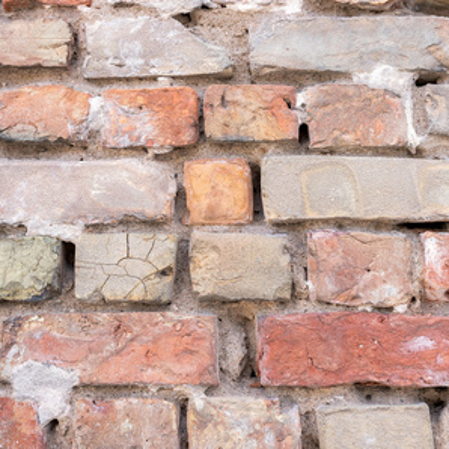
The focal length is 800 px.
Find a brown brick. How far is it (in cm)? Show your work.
Pixel: (116, 347)
Edges: (3, 342), (216, 351)
Span in the image = √((216 - 3)² + (351 - 342)²) = 213 px
True span ≈ 24.0 cm
Depth = focal length · true span / span in the image = 800 · 24.0 / 213 = 90.1 cm
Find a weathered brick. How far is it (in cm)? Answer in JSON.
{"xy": [61, 190], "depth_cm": 93.4}
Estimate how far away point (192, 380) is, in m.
0.898
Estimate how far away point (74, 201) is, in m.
0.931
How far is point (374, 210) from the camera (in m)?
0.924
